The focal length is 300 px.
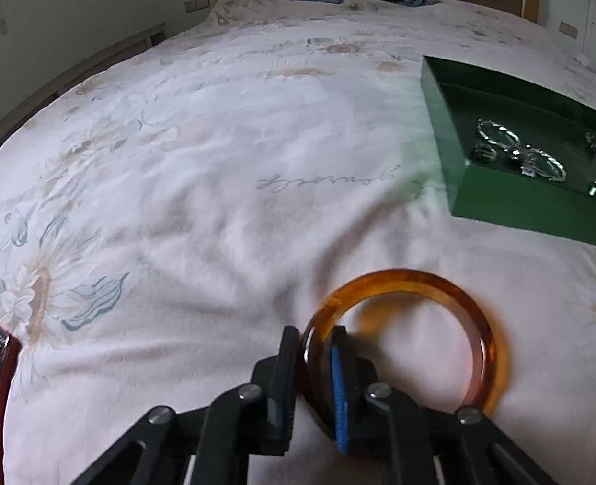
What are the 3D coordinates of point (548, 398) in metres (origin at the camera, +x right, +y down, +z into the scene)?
(0.100, 0.062, 0.073)

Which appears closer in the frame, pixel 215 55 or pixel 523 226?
pixel 523 226

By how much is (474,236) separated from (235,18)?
1.312 metres

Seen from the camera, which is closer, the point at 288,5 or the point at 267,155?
the point at 267,155

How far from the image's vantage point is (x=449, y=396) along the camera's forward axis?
0.282 feet

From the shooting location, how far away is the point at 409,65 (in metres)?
0.319

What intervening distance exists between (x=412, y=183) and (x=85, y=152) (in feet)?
1.088

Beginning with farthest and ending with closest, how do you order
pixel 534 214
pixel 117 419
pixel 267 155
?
pixel 267 155
pixel 534 214
pixel 117 419

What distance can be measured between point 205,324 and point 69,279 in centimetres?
11.1

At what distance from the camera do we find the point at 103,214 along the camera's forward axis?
0.178 m

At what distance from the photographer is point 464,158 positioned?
120 mm

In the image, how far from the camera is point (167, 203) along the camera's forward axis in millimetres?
173

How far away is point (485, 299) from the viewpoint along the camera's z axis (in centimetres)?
10.7

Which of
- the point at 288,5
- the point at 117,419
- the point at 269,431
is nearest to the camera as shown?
the point at 269,431

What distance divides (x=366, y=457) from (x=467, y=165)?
0.422 feet

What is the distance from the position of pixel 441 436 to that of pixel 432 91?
0.771 feet

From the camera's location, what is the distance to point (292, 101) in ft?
0.802

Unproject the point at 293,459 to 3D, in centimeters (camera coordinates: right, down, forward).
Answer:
(-0.3, 7.3, 8.0)

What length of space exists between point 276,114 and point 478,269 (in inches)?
7.66

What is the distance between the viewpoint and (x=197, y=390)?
9.9 centimetres

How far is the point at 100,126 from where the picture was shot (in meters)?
0.308

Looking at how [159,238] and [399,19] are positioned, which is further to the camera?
[399,19]

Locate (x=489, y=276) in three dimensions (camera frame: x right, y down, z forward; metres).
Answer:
(0.088, 0.015, 0.114)
